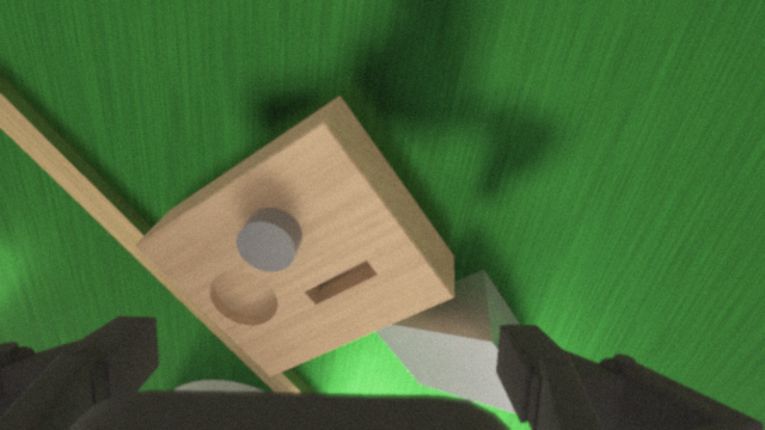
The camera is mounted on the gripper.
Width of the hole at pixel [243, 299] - 1 inch
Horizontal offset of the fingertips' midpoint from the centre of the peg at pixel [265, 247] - 1 inch
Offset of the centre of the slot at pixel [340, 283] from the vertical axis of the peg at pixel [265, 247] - 1 inch
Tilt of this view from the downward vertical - 31°
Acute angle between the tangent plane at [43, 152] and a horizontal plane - 0°
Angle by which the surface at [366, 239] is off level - 0°
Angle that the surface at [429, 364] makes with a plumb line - 55°
